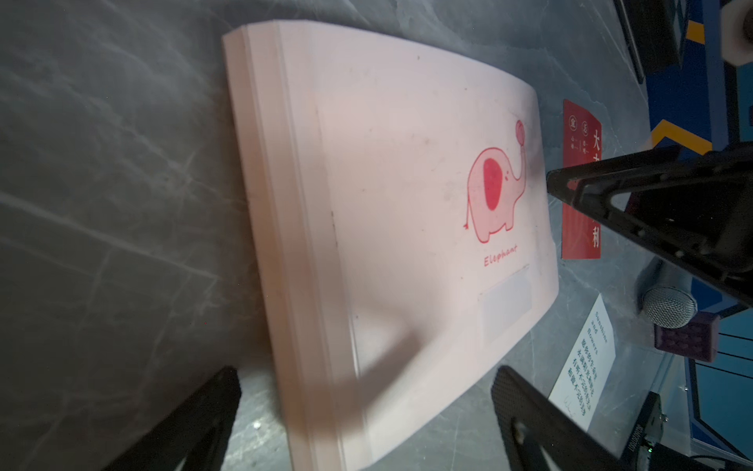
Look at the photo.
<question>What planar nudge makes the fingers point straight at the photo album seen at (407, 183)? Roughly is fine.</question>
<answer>Right 2 centimeters / up 6 centimeters</answer>
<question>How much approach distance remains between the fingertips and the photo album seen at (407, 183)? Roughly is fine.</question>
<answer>4 centimeters</answer>
